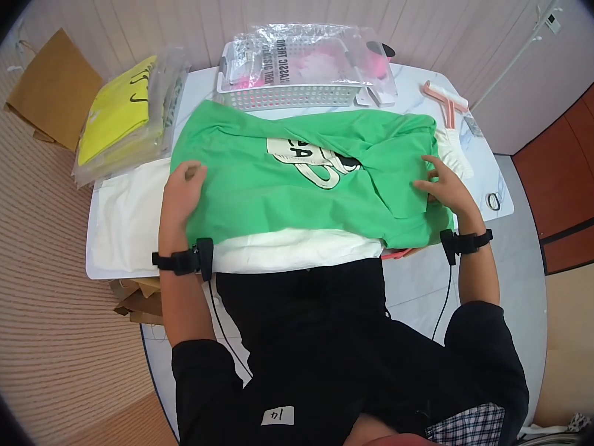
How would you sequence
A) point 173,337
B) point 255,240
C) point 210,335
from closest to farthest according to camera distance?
1. point 173,337
2. point 210,335
3. point 255,240

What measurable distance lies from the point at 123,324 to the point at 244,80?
116.7 cm

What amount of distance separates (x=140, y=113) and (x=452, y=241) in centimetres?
67.7

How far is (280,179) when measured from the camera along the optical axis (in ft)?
1.357

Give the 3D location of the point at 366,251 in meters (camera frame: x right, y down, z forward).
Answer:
(0.123, 0.051, 0.391)

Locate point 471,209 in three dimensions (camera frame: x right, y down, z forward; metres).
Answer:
(0.312, -0.024, 0.323)

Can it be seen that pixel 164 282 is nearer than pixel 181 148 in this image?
Yes

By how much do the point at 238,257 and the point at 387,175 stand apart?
12.94 inches

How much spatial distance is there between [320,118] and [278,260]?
0.320m

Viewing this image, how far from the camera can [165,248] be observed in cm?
29.5

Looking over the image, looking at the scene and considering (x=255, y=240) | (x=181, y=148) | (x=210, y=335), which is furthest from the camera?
(x=181, y=148)

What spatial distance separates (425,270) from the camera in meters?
1.116

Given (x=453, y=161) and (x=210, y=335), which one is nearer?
(x=210, y=335)

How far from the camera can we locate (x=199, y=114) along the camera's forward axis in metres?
0.469

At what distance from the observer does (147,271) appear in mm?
364

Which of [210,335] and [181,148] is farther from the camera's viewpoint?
[181,148]

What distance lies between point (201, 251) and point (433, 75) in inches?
36.66

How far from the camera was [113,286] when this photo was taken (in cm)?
76.9

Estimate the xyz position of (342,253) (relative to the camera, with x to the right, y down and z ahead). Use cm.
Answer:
(7.9, 5.3, 39.4)

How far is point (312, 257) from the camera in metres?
0.388

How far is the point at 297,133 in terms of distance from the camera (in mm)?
442

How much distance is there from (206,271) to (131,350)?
3.250 feet

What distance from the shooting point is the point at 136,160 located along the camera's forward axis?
40.1cm
